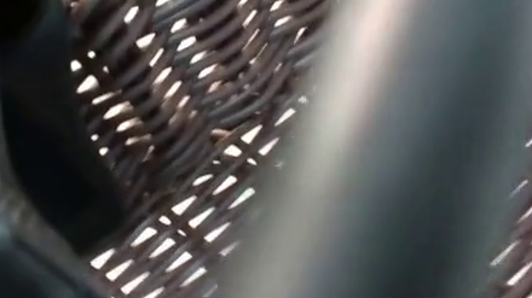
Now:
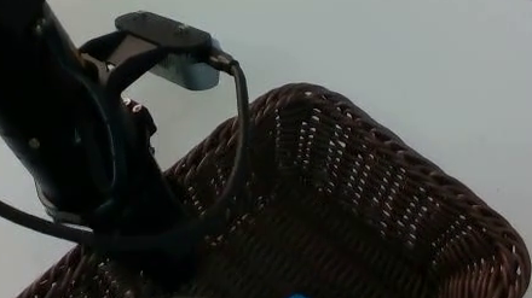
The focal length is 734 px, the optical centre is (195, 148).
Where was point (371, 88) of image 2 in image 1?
out of view
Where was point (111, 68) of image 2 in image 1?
moved
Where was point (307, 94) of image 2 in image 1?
out of view
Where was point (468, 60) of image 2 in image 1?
out of view
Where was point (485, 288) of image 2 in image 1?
out of view
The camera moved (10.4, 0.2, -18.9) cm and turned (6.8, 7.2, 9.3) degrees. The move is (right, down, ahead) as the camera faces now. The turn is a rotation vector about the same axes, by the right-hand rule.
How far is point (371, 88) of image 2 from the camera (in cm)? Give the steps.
In image 1: out of view, so can't triangulate
Estimated depth ~ 56.5 cm
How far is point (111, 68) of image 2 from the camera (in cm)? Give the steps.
In image 1: it moved, so can't triangulate
Estimated depth ~ 36.7 cm
